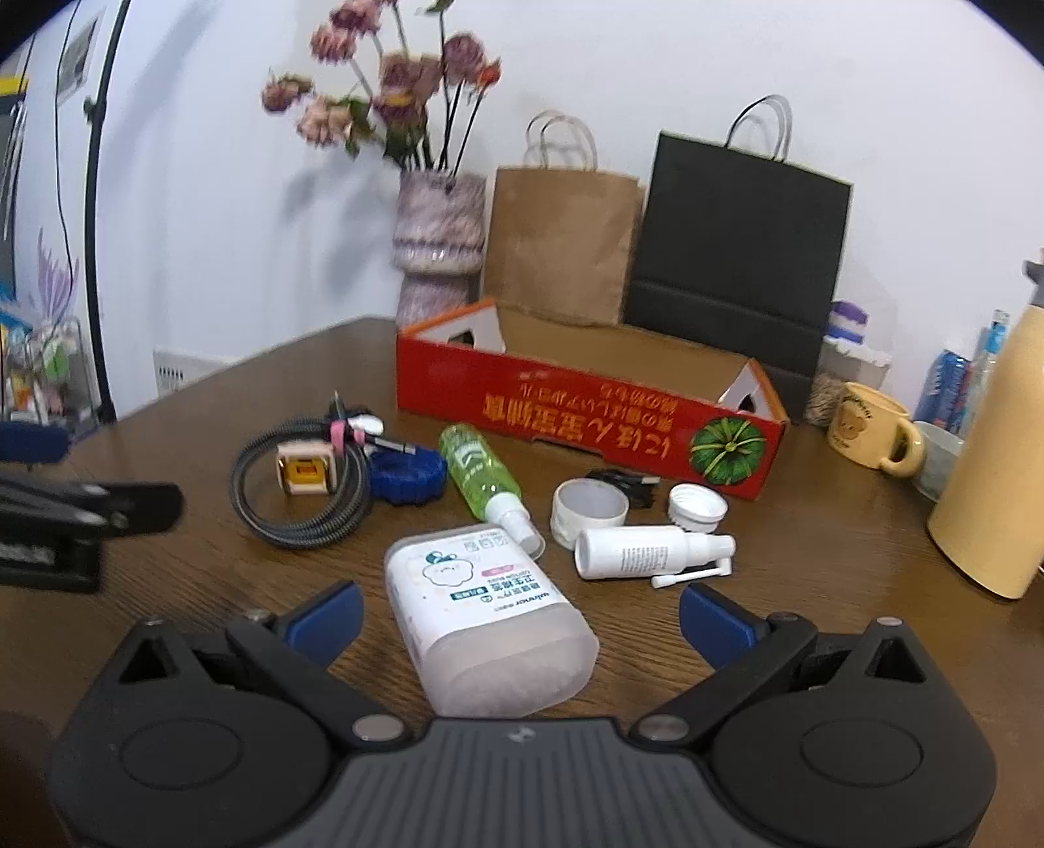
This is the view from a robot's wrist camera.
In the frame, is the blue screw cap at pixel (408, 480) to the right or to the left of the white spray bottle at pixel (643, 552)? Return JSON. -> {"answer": "left"}
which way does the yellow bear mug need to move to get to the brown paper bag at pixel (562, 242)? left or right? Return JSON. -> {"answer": "left"}
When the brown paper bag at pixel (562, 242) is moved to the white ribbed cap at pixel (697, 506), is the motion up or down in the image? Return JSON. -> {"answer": "down"}
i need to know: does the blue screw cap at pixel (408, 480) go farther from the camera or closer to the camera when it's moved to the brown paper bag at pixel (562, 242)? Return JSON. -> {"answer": "farther"}
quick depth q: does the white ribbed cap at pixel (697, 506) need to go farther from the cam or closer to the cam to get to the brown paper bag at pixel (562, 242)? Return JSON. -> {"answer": "farther"}
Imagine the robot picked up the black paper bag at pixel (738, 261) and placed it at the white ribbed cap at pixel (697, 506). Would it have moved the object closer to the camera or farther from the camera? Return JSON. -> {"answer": "closer"}
